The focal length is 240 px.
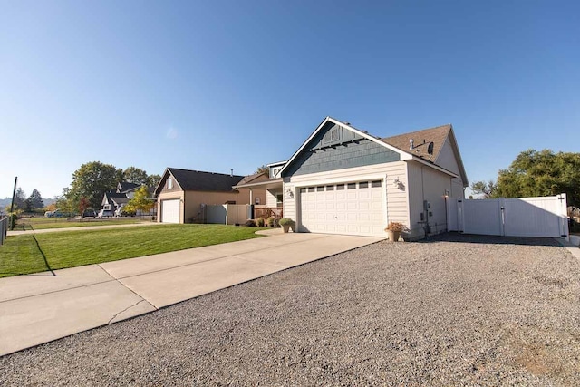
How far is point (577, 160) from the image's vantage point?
62.3ft

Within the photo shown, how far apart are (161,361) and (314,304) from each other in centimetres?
228

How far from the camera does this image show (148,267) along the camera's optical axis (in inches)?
262

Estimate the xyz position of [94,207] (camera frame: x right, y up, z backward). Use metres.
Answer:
(-49.40, -3.44, -61.84)

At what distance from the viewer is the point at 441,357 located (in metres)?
2.51

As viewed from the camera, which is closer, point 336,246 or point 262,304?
point 262,304

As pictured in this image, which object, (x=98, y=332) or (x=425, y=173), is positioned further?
(x=425, y=173)

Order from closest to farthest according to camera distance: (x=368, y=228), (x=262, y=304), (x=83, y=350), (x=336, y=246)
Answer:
(x=83, y=350), (x=262, y=304), (x=336, y=246), (x=368, y=228)

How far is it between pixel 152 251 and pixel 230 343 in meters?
7.43

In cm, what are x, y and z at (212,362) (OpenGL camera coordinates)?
(-80, -175, -253)

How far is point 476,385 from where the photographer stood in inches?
82.7

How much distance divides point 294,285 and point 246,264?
7.47 ft

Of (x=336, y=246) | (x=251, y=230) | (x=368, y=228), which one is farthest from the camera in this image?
(x=251, y=230)

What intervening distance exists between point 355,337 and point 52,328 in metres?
4.07

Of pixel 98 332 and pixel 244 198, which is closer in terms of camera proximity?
pixel 98 332

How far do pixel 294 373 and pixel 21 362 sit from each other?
2.91m

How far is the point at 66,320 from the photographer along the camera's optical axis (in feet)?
11.8

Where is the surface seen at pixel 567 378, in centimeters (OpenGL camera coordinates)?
(246, -164, -217)

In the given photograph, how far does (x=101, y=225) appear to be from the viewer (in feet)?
78.0

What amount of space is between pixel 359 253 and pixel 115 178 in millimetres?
76540

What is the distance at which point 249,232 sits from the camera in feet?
47.0

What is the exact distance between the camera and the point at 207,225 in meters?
21.3

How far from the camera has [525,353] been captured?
8.38 feet
